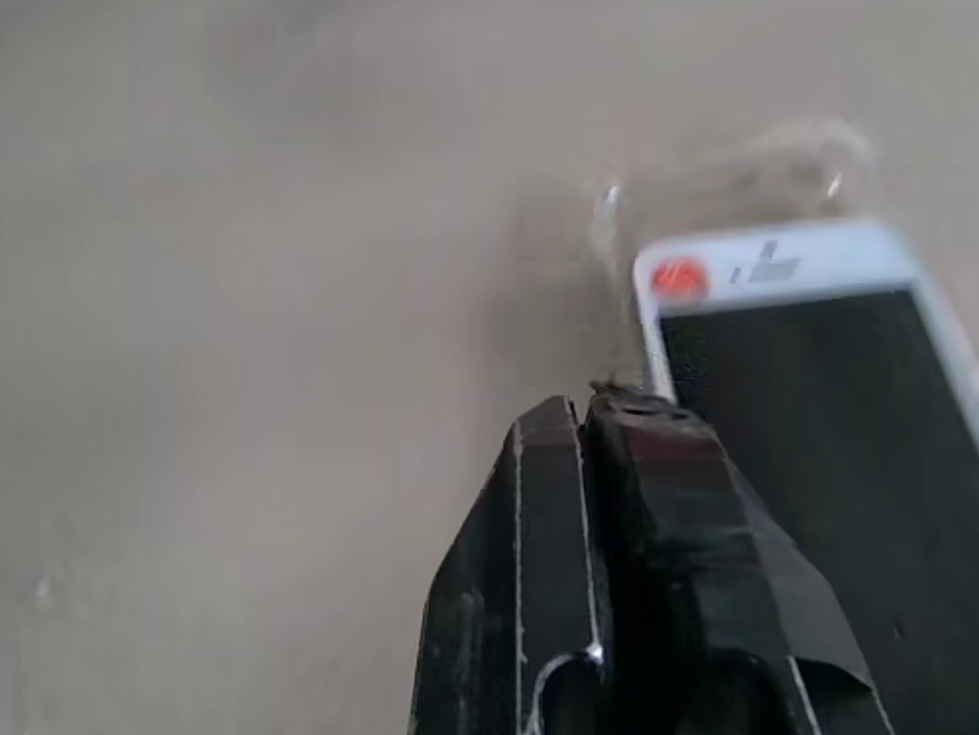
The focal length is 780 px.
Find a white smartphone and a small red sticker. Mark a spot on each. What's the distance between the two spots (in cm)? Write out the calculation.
White smartphone: pixel (806, 337), depth ≈ 14.8 cm
Small red sticker: pixel (681, 278), depth ≈ 15.6 cm
Difference across the image ≈ 2.5 cm
Depth difference = 15.6 − 14.8 = 0.8 cm
Straight-line distance = √(difference across the image² + depth difference²) = √(2.5² + 0.8²) = 2.6 cm
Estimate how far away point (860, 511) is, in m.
0.13
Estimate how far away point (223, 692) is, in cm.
14.1
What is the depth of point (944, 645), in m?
0.12
